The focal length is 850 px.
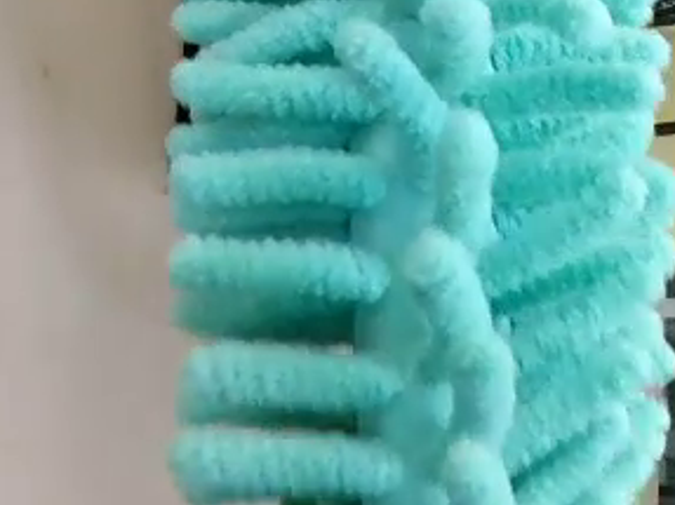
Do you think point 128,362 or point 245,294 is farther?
point 128,362

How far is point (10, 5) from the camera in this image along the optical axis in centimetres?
38.9

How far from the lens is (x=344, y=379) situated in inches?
3.52

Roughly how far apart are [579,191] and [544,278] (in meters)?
0.011

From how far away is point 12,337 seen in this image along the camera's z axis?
389 mm

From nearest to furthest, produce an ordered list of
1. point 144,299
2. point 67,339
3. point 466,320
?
point 466,320
point 67,339
point 144,299

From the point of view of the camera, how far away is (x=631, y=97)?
9.4 centimetres

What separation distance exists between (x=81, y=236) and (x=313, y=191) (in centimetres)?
35.3

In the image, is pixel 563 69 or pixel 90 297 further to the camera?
pixel 90 297

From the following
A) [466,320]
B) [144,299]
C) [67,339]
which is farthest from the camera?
[144,299]

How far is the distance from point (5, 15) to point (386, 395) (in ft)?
1.202

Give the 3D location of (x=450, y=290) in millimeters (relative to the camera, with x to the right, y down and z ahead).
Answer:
(11, 4, 85)

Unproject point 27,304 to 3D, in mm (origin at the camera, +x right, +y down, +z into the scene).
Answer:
(-151, 25, 396)

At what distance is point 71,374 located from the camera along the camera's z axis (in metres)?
0.412

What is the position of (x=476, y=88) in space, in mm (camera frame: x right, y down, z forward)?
(15, -18, 90)

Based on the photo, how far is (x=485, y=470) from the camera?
0.277 ft

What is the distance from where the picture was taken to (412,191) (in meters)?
0.089

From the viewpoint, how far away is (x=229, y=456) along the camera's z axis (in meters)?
0.090

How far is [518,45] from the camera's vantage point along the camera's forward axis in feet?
0.301

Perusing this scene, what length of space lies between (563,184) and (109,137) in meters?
0.375

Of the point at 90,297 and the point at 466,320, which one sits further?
the point at 90,297
